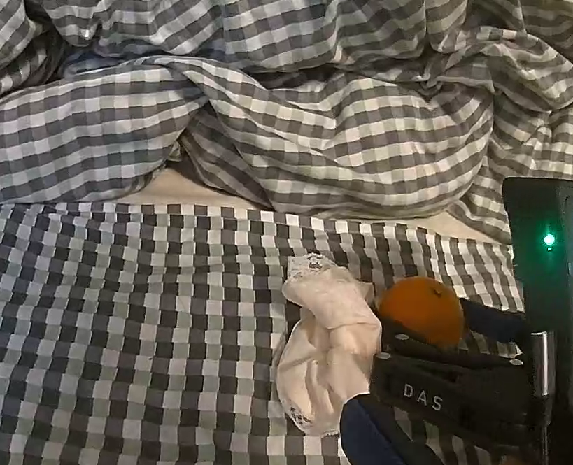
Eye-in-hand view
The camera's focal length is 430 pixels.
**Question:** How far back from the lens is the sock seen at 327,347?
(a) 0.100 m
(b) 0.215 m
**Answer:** b

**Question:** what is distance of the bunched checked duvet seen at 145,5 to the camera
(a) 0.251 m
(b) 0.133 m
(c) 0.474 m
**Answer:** a

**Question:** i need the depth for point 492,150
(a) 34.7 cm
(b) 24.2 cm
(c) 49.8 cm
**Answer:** a

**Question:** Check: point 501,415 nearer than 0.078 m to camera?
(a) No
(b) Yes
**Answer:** a

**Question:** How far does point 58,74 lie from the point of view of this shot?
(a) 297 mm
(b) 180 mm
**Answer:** a

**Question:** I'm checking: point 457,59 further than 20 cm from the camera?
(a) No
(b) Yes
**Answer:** b

